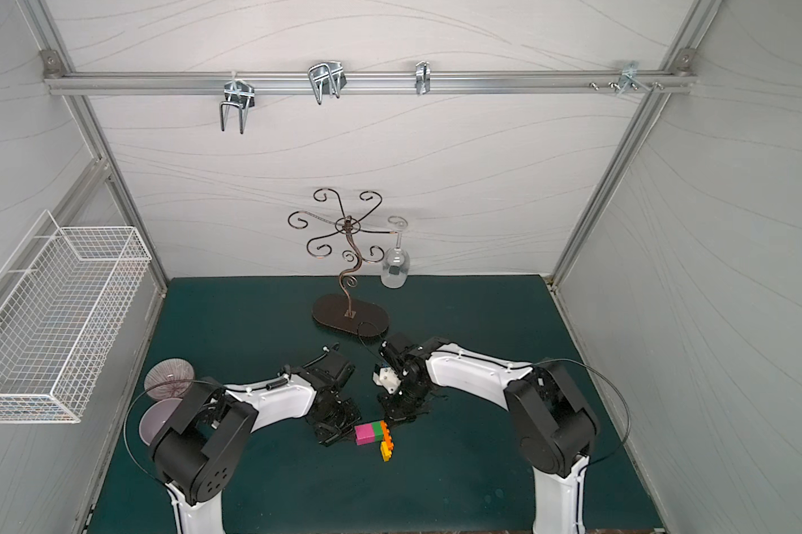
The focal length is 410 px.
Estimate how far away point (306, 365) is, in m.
0.79
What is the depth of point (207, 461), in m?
0.48
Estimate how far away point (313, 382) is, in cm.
70.0
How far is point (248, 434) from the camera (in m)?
0.51
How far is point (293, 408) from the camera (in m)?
0.63
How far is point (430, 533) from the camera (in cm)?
80.4
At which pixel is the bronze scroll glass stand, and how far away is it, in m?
(341, 313), 1.129 m
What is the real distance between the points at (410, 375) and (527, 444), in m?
0.24
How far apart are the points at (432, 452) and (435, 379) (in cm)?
27.3
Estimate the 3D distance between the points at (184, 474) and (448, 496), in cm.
56.3
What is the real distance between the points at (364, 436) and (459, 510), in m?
0.24
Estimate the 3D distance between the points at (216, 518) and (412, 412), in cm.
42.1
